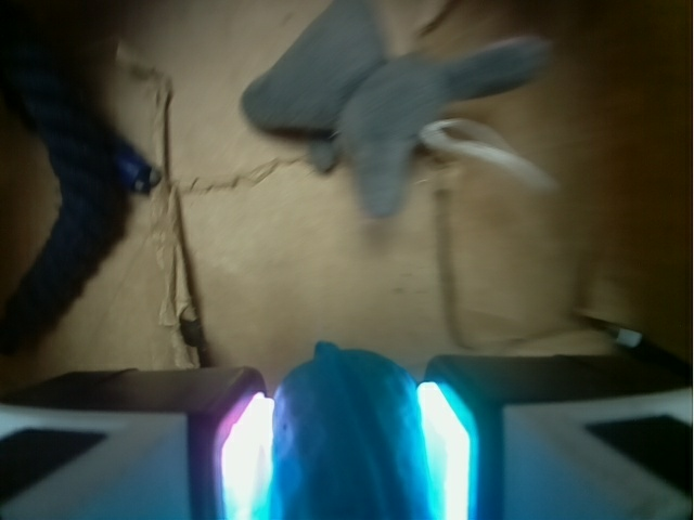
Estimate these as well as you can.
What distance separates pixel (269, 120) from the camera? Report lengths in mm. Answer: 122 mm
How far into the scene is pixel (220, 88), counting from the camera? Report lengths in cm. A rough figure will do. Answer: 14 cm
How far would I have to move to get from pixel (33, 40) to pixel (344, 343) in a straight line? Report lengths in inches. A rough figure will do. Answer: 6 in
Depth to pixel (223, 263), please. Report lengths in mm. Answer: 144 mm
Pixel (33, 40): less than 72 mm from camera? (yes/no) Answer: No
